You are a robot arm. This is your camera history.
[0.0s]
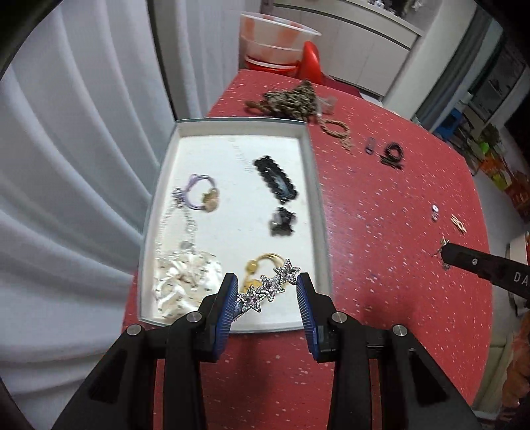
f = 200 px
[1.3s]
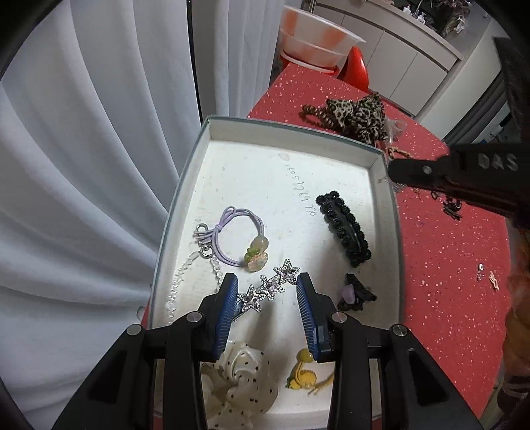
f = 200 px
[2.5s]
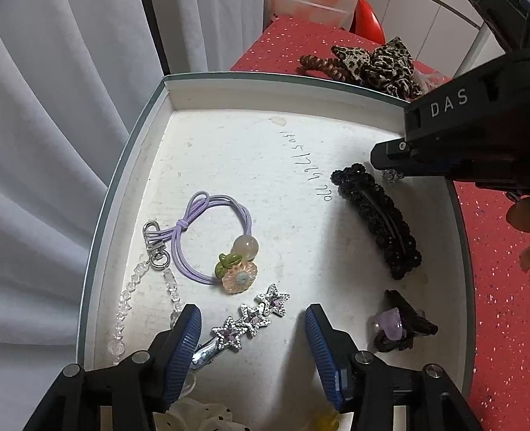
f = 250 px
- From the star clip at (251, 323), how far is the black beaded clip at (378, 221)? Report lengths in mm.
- 96 mm
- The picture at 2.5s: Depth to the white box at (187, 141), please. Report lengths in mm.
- 170 mm
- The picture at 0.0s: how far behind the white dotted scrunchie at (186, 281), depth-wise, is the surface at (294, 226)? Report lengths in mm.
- 61 mm
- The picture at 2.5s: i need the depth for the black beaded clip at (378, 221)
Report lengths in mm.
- 141 mm
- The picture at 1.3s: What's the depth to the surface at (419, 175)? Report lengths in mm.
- 98 mm
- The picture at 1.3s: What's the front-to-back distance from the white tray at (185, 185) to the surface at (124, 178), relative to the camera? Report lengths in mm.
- 79 mm
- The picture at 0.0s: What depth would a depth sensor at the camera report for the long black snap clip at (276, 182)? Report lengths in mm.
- 276 mm
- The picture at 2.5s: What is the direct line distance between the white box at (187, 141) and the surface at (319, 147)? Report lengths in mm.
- 96 mm
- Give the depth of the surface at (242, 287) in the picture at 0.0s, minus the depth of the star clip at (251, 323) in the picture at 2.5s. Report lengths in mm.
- 106 mm
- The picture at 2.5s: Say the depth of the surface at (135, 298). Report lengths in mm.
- 122 mm
